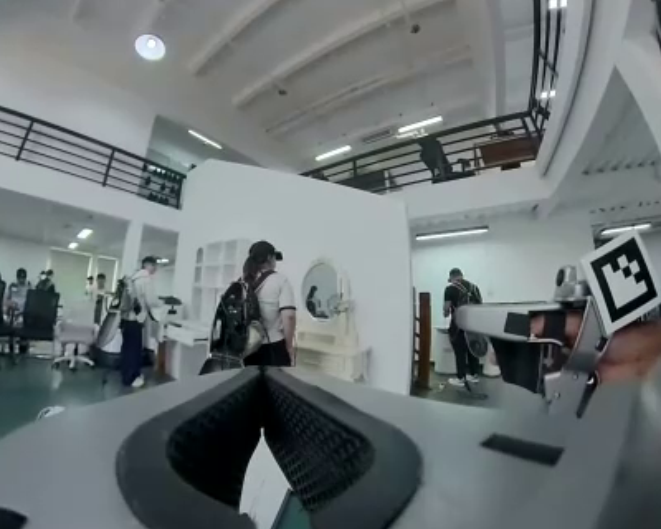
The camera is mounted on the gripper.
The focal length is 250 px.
point (222, 228) depth value (m) = 3.37
depth of point (47, 309) (m) = 1.81
point (95, 126) range from camera (m) = 2.60
3D distance between point (47, 96) and point (346, 199) (m) = 4.97
